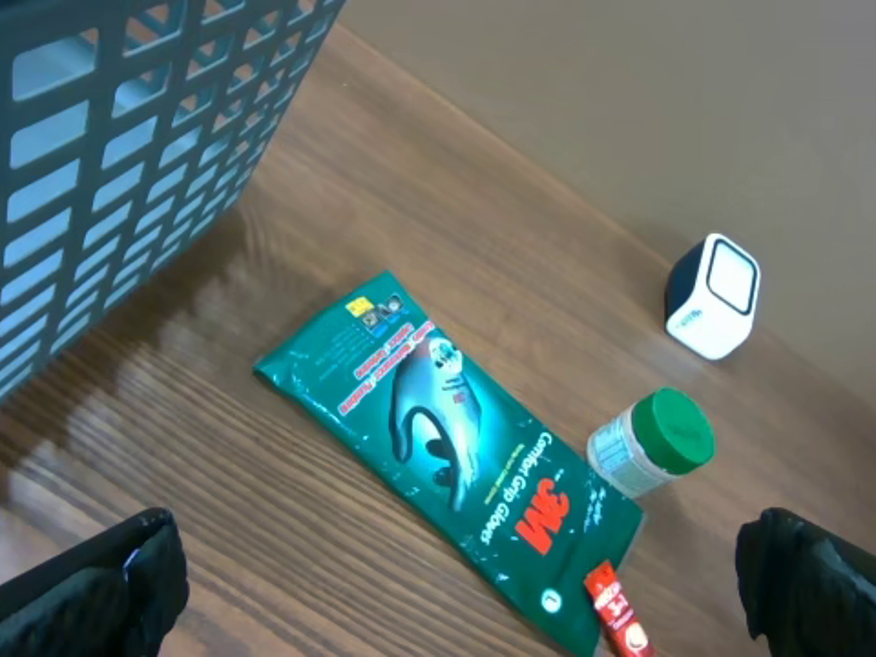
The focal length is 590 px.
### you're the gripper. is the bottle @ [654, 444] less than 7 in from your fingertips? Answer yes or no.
No

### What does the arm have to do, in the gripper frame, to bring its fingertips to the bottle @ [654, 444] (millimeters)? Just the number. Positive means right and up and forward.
[137, -200, 291]

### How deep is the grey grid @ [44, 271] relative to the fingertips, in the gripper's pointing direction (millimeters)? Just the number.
150

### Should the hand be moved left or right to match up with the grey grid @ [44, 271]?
left

